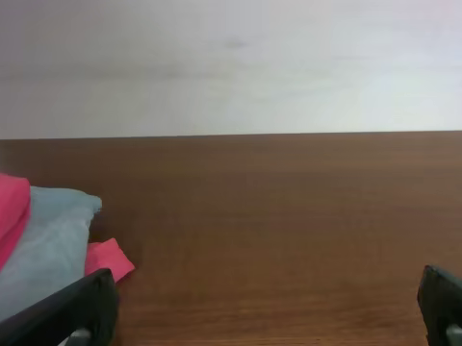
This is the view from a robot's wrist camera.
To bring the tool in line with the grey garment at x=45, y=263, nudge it left.
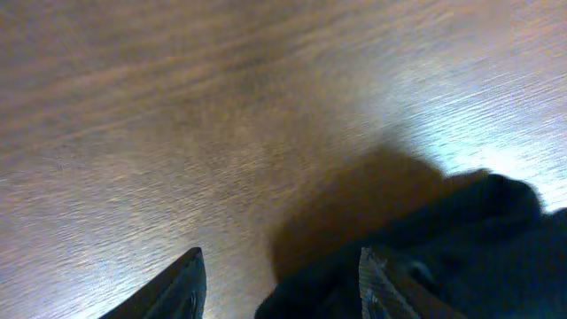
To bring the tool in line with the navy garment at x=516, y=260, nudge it right.
